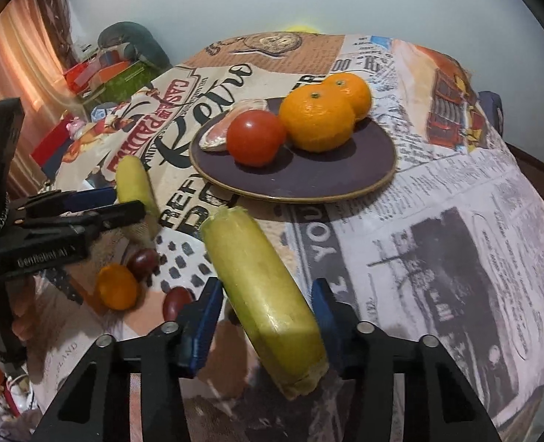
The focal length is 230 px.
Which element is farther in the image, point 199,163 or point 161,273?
point 199,163

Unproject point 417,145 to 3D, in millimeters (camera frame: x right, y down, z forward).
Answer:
(148, -78, 189)

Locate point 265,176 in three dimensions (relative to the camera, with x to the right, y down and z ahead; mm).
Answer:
(-5, -36, 179)

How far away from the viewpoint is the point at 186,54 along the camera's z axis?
109.7 centimetres

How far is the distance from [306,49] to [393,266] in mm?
450

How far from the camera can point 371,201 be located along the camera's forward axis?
0.161m

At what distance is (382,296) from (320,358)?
6.0cm

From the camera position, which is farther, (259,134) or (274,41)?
(274,41)

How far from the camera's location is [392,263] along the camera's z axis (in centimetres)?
13.3

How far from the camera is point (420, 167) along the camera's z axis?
0.565 ft

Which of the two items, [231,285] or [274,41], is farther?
[274,41]

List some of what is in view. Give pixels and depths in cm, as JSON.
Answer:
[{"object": "pomelo segment", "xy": [220, 132], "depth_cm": 19.6}, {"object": "dark purple plate", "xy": [309, 176], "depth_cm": 17.6}, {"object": "mandarin", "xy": [117, 287], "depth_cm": 12.4}, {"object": "tomato", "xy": [255, 138], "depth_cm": 16.3}, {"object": "printed newspaper-style cloth", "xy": [438, 206], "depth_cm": 14.7}]

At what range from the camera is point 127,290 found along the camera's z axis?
128 millimetres

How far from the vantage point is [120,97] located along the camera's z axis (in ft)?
3.289

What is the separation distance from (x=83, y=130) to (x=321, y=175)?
1.490 feet

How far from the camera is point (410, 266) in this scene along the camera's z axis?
0.129 metres

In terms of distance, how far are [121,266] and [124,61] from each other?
155.8 centimetres

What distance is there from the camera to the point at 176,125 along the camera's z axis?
0.888 ft
